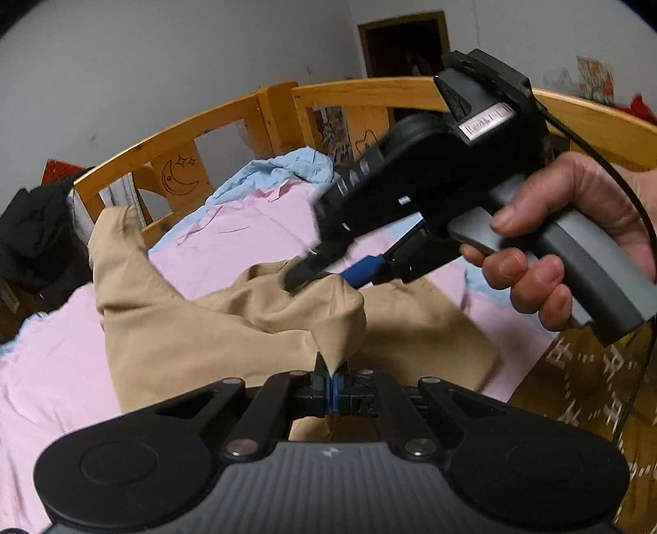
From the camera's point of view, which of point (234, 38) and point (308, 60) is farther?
point (308, 60)

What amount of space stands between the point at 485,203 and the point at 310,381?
0.372 ft

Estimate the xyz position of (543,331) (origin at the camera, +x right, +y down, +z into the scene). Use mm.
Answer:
(233, 55, 274)

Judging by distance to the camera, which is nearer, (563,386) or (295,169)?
(563,386)

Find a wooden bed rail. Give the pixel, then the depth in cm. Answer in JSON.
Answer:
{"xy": [184, 135], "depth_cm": 58.4}

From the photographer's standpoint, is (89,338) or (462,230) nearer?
(462,230)

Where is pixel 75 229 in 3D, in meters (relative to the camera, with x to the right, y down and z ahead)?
(-0.857, -0.176, 0.735)

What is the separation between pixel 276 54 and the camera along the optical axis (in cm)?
189.4

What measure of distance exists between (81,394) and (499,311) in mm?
576

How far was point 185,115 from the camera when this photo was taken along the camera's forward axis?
69.10 inches

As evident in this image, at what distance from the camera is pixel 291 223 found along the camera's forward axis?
1.785 ft

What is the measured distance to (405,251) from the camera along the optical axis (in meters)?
0.17

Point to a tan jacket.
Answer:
(184, 337)

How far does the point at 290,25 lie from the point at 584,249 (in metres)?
2.72

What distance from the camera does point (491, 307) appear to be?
317 millimetres

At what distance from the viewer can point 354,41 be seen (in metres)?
2.17

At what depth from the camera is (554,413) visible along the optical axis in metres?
0.19

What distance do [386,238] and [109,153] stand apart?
6.931 ft

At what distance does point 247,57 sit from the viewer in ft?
5.86

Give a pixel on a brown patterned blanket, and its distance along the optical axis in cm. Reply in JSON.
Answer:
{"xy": [575, 390], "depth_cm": 19.9}

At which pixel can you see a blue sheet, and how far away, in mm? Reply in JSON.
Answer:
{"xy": [279, 164], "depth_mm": 666}
